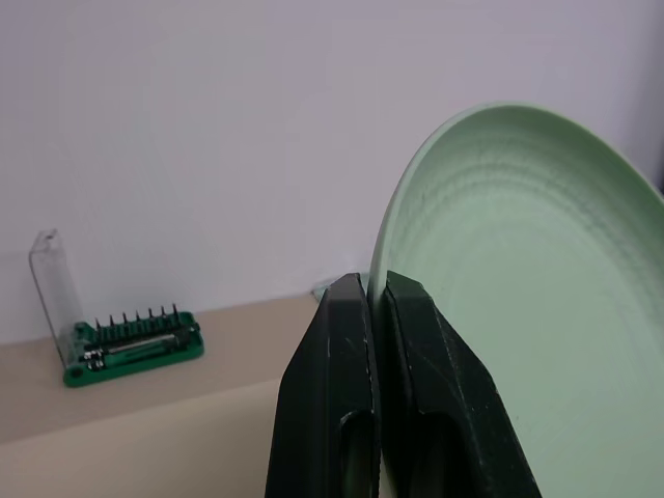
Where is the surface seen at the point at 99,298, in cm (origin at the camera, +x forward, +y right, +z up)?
(55.4, -31.7, -6.5)

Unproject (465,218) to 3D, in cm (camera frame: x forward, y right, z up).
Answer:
(14.4, 4.6, 1.1)

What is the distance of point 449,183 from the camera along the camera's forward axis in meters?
0.141

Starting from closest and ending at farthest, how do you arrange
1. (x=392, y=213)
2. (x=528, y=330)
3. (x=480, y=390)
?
(x=480, y=390) < (x=392, y=213) < (x=528, y=330)

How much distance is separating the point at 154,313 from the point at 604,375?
567 mm

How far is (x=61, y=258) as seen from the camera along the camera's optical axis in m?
0.508

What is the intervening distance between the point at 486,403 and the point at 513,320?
8.9cm

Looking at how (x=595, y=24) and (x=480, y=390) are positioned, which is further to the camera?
(x=595, y=24)

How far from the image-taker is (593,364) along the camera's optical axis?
156mm

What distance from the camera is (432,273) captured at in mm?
130

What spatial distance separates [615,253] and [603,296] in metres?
0.023

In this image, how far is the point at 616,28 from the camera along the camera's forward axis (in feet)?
2.570

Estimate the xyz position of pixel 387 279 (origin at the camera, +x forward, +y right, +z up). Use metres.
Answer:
(0.087, 0.012, -0.006)

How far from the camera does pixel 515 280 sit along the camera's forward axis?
148 mm

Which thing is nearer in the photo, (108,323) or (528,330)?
(528,330)

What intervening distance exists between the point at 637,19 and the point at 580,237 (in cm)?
90.8

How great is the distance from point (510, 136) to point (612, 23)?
868mm

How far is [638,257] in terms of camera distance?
182mm

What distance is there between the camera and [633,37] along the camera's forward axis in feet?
2.642

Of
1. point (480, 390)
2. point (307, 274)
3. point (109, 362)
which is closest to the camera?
point (480, 390)

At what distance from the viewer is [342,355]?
0.217 feet

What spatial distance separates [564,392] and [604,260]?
6.7 centimetres

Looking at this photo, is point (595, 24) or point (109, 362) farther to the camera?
point (595, 24)
